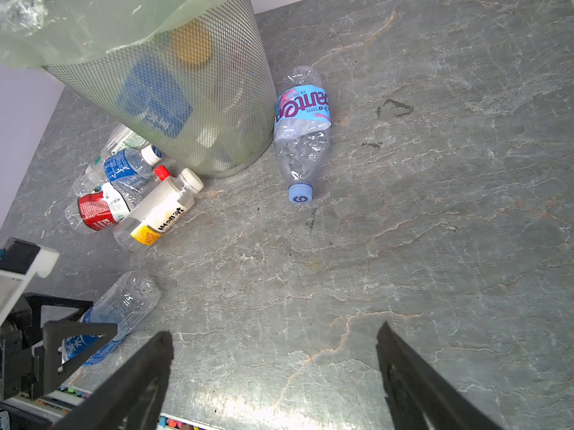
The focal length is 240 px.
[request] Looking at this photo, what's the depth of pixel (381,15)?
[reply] Roughly 42.7 cm.
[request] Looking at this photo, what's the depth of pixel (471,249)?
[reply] Roughly 28.8 cm.
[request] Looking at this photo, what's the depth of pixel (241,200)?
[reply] Roughly 38.8 cm.
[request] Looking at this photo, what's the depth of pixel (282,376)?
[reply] Roughly 29.7 cm.
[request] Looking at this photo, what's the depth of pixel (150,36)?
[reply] Roughly 17.8 cm.
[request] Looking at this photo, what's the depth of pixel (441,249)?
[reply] Roughly 29.5 cm.
